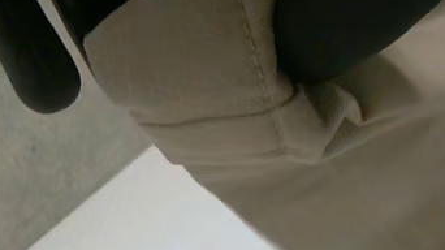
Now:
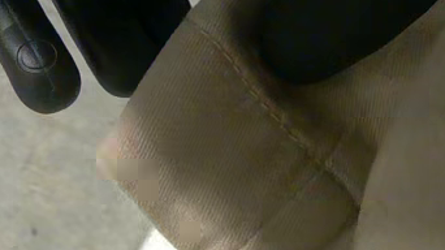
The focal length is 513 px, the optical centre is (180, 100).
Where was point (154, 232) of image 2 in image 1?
[116, 177]
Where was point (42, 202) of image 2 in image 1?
[46, 130]
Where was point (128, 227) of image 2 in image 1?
[99, 168]
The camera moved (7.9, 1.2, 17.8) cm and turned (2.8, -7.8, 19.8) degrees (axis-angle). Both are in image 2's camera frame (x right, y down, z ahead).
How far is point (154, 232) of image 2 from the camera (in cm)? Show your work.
In image 1: (116, 177)
Lens distortion: small
Without the rotation = (116, 177) rotated by (-2.8, 7.8, -19.8) degrees = (219, 207)
Disparity in x = 219 - 154 = 65 px
Pixels from centre = 219 - 180 = 39 px
Depth = (focal length * move right - pixels from centre * move ahead) / disparity = (513 * 7.9 - 39 * 17.8) / 65 = (4052.7 - 694.2) / 65 = 3358.5 / 65 = 51.7 cm
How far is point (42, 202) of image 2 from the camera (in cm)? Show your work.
In image 1: (46, 130)
Lens distortion: small
Without the rotation = (46, 130) rotated by (-2.8, 7.8, -19.8) degrees = (138, 185)
Disparity in x = 138 - 42 = 96 px
Pixels from centre = 138 - 180 = -42 px
Depth = (focal length * move right - pixels from centre * move ahead) / disparity = (513 * 7.9 - (-42) * 17.8) / 96 = (4052.7 - (-747.6)) / 96 = 4800.3 / 96 = 50.0 cm
